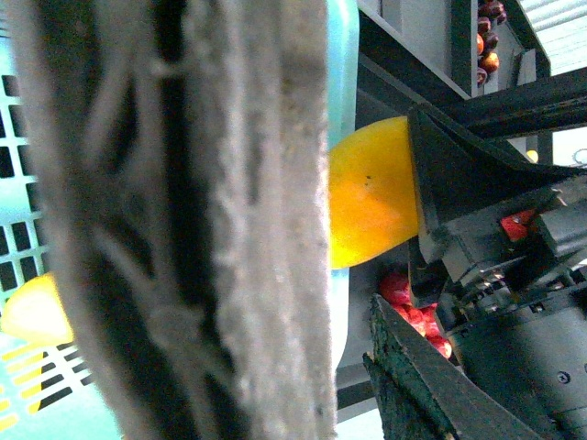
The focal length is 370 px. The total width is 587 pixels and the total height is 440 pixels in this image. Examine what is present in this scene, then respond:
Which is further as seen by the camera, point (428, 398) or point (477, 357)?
point (477, 357)

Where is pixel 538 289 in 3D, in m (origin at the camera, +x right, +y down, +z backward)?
(0.086, 0.023, -0.127)

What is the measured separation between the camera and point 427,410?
6.7cm

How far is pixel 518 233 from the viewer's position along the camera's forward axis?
0.377 feet

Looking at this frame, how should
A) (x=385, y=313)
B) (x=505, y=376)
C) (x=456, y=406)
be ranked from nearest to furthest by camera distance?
1. (x=456, y=406)
2. (x=385, y=313)
3. (x=505, y=376)

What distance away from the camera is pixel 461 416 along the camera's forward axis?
60 mm

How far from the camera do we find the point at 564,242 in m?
0.100

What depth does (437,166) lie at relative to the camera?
0.136m

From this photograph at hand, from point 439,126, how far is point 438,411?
0.111 metres

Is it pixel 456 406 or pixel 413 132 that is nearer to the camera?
pixel 456 406

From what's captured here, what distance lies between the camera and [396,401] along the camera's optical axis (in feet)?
0.258

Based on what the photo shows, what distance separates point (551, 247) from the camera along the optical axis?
0.102m

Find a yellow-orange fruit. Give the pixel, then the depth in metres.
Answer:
(367, 192), 0.147 metres

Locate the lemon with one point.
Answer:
(37, 313)

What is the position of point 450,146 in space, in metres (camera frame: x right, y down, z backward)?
(0.060, -0.030, -0.138)

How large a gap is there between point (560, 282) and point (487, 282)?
2.7cm

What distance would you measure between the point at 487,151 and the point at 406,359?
0.299ft

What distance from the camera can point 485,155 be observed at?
0.132 meters

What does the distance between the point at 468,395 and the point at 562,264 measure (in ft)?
0.232
